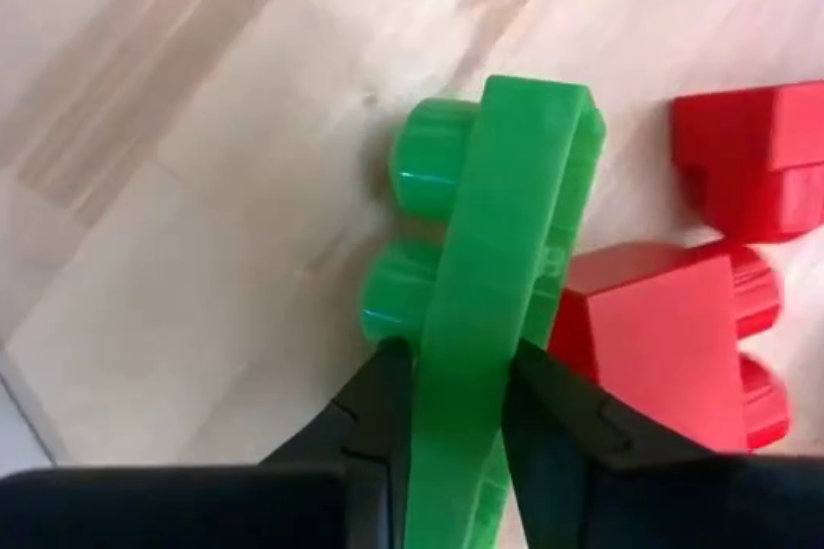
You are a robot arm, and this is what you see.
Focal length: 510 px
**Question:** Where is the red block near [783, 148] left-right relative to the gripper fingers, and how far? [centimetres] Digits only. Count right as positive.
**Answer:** 7.2

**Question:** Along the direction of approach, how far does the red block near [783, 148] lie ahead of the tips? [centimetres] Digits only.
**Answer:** 1.5

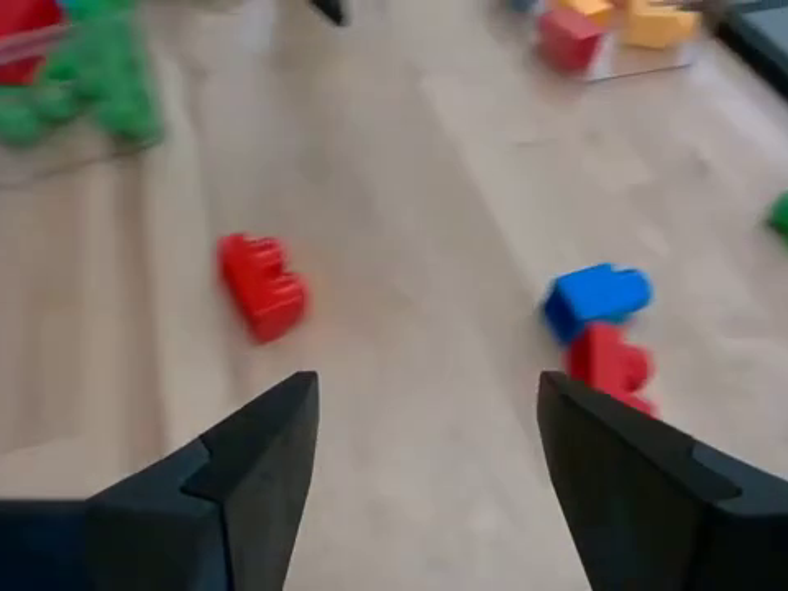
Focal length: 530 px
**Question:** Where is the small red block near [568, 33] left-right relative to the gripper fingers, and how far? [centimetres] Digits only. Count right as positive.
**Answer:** 15.0

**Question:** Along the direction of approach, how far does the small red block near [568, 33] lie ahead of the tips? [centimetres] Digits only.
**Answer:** 40.7

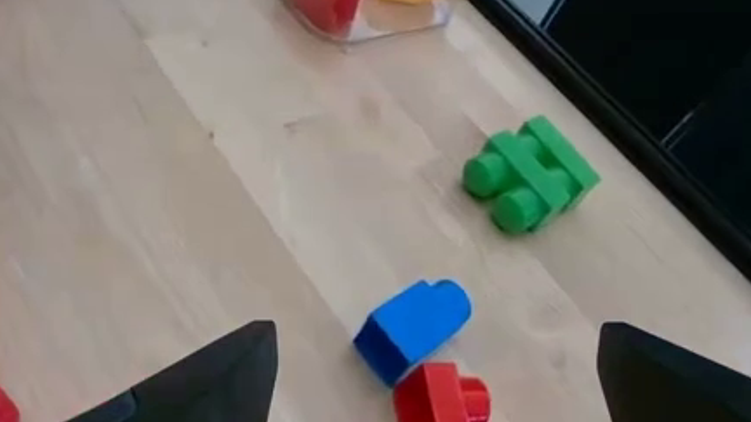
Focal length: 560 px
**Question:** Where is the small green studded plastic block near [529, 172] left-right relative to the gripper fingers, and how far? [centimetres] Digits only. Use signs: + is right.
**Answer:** 8.1

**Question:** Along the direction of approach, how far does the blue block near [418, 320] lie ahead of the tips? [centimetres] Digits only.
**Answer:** 14.6

